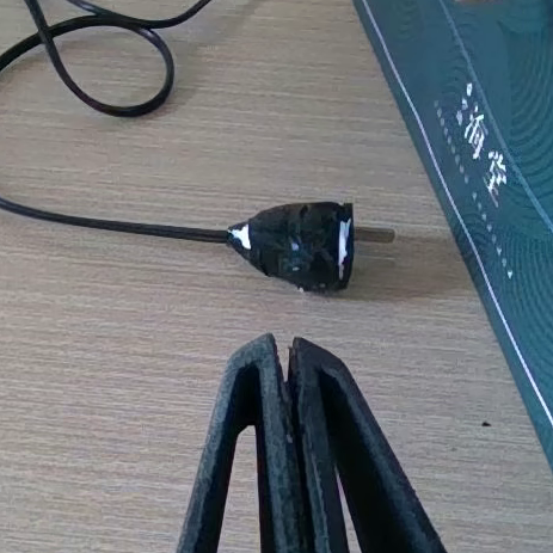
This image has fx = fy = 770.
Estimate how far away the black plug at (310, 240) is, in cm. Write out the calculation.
Real span ≈ 2.9 cm
Endpoints: (310, 203), (310, 290)
Span in the image = 290 - 203 = 87 px
Depth = focal length · real span / span in the image = 770 · 2.9 / 87 = 25.7 cm
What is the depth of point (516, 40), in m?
0.221
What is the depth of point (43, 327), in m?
0.263
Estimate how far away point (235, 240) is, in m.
0.269
